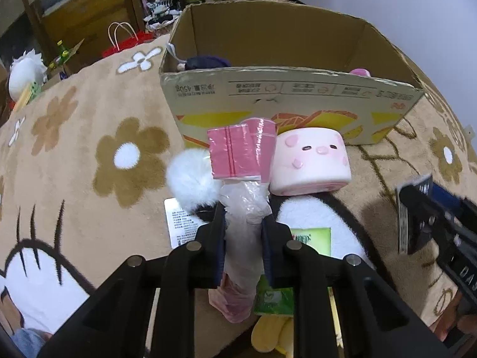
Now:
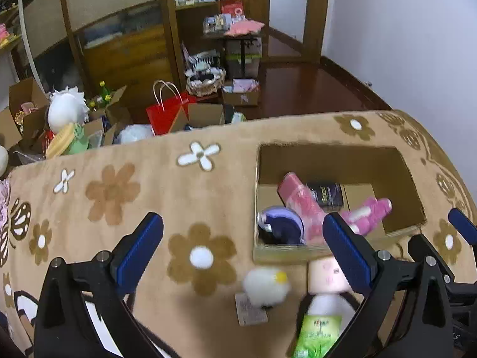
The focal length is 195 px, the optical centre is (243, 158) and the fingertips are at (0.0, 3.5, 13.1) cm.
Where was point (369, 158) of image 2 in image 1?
[333, 28]
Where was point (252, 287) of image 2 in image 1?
[176, 177]
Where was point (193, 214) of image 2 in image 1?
[124, 111]
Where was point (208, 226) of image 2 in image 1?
[137, 119]
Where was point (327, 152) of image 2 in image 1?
[276, 12]
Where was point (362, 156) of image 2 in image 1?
[322, 23]
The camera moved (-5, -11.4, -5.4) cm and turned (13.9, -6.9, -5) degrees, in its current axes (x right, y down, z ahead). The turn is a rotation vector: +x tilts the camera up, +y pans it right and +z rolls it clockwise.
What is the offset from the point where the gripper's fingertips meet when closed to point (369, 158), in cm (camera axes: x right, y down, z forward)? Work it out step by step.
Same point in image 1: (333, 28)
Lens distortion: too large to triangulate
Depth: about 27.6 cm
Right of the camera: about 21.0 cm
Down from the camera: about 0.0 cm
From the fingertips = (right, down, depth) - fingertips = (21.0, 0.0, 27.6) - (0.0, 3.5, 13.1) = (21.0, -3.5, 14.5) cm
Would closing now pinch that exact spot? no
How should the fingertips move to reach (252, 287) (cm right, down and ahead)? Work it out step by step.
Same point in image 1: (176, 177)
Lens distortion: too large to triangulate
Depth: about 20.0 cm
Right of the camera: about 1.1 cm
Down from the camera: about 15.6 cm
From the fingertips = (right, down, depth) - fingertips = (1.1, 15.6, 20.0) - (0.0, 3.5, 13.1) = (1.1, 12.1, 6.9) cm
Would closing now pinch that exact spot? no
